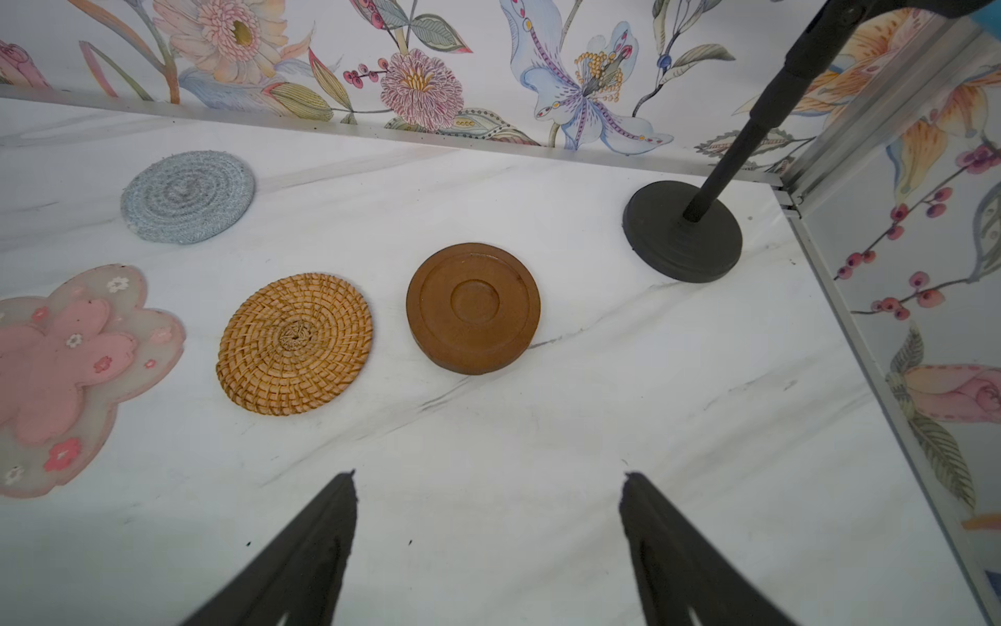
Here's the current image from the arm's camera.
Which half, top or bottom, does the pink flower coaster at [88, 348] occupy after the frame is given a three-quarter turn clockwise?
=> bottom
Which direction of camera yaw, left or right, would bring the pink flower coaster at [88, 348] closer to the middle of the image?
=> left
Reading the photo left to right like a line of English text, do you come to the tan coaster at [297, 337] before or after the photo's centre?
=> before
